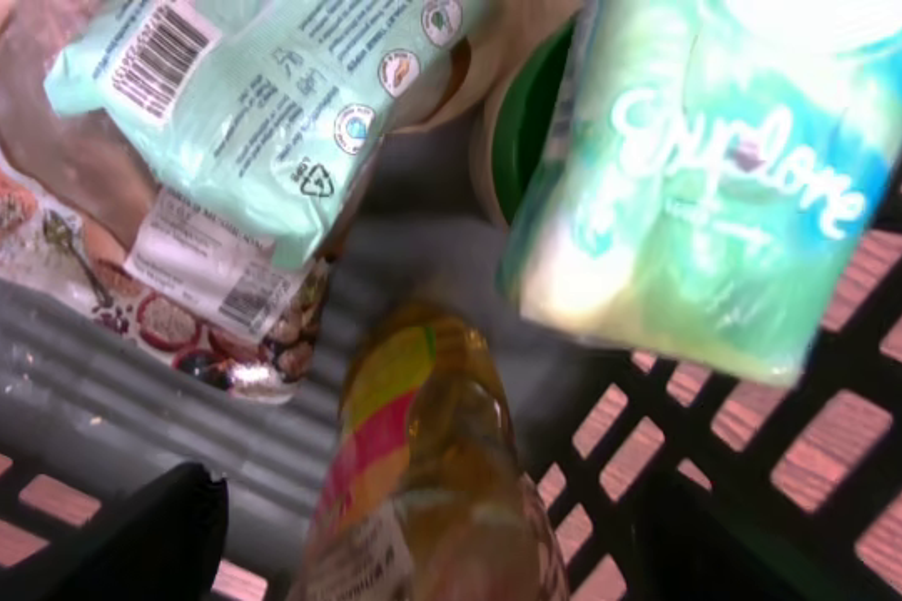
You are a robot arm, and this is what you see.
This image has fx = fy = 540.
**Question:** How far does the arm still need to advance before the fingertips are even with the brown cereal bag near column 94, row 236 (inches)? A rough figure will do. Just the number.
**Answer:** 4

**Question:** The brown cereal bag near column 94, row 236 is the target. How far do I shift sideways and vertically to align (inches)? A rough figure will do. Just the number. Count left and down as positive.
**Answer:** [+4, -1]

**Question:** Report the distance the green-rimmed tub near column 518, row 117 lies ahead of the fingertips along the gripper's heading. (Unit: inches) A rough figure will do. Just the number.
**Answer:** 2

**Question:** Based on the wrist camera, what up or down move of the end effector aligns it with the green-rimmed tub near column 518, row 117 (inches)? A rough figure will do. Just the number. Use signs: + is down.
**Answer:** -2

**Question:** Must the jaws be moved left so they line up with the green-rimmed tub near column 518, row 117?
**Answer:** No.

